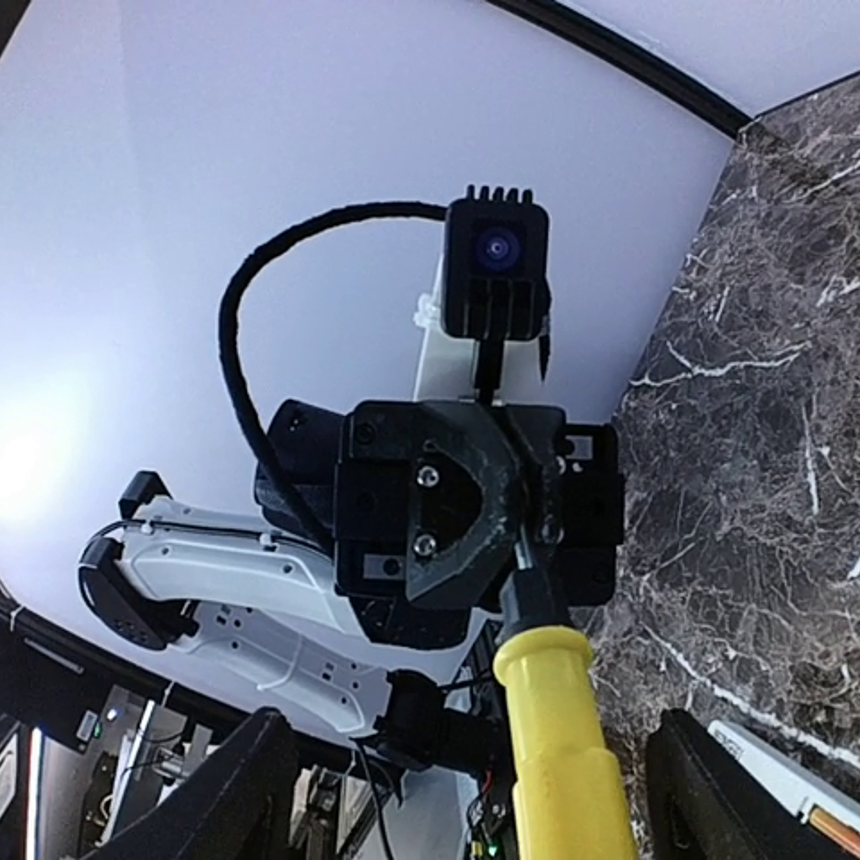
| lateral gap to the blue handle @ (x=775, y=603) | not in frame |
